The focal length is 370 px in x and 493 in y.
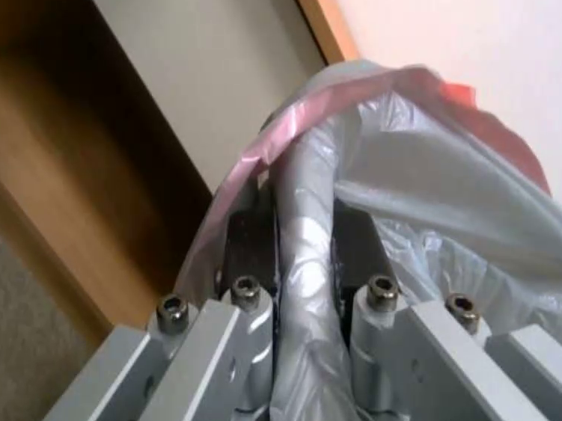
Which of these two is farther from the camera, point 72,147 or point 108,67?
point 108,67

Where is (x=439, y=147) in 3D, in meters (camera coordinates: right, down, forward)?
(0.069, -0.021, 0.162)

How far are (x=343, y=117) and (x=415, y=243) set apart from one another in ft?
0.181

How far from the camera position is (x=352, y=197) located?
0.161 m

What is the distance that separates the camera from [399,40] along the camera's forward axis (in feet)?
1.966

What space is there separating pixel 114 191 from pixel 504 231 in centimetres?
50.0

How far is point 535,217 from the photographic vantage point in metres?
0.161

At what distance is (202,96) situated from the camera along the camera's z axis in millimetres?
323

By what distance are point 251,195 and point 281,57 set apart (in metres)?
0.183

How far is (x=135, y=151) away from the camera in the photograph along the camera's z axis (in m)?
0.594

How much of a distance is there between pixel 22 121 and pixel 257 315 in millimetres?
476

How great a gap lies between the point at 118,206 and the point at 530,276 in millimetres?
500

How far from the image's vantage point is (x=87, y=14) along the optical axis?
559 millimetres

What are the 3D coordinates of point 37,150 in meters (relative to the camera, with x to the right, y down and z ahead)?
(-0.307, -0.056, 0.440)

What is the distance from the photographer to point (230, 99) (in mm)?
321

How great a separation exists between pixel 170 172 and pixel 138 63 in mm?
348

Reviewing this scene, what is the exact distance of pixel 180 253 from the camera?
0.604m

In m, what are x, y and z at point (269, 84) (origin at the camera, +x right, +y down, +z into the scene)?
(-0.010, -0.081, 0.312)

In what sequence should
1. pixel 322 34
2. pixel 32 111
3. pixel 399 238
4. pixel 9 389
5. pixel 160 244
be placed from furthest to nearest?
1. pixel 160 244
2. pixel 32 111
3. pixel 9 389
4. pixel 322 34
5. pixel 399 238

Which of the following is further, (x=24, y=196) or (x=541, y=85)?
(x=541, y=85)

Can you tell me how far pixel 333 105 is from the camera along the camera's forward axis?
0.491 ft

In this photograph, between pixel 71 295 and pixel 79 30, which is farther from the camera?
pixel 79 30

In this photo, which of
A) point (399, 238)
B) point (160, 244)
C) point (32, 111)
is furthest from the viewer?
point (160, 244)
